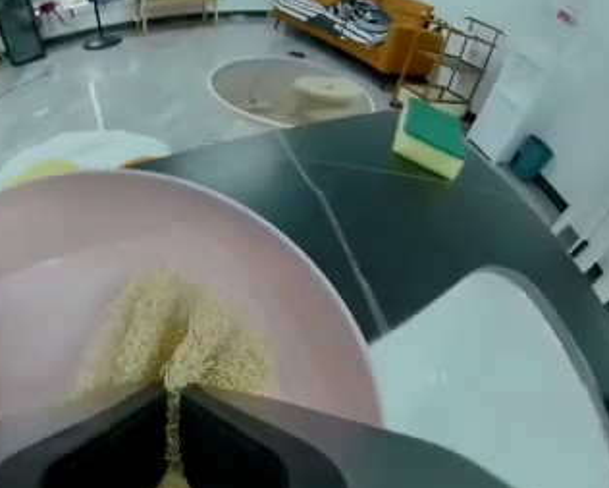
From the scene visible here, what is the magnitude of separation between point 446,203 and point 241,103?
1.116m

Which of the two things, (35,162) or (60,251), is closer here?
(60,251)

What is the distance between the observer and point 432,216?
0.735ft

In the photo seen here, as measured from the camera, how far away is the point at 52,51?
1736 mm

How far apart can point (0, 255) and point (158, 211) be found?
3.40 inches

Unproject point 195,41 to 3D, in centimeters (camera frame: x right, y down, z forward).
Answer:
(-84.0, -185.4, 219.7)

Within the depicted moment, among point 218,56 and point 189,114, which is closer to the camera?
point 189,114

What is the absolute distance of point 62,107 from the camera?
4.182 ft

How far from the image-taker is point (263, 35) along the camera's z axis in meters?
2.583

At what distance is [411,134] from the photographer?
0.253 meters

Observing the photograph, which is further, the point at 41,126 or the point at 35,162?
the point at 41,126

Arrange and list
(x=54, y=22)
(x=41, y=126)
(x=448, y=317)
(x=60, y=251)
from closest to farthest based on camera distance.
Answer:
1. (x=60, y=251)
2. (x=448, y=317)
3. (x=41, y=126)
4. (x=54, y=22)

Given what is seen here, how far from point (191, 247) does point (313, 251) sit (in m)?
0.073

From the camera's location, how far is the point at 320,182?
0.697ft

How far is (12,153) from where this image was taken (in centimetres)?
96.9

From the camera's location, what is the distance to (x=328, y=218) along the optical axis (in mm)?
193

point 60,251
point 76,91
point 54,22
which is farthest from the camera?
point 54,22

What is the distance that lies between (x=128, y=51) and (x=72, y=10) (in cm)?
101.1

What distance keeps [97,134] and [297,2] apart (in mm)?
2547

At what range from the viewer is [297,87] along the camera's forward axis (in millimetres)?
788

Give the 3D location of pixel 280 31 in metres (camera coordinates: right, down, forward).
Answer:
(-0.097, -2.224, 2.756)

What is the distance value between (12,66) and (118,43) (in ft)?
3.466

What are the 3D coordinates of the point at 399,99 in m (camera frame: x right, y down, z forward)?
(0.729, -1.000, 2.074)
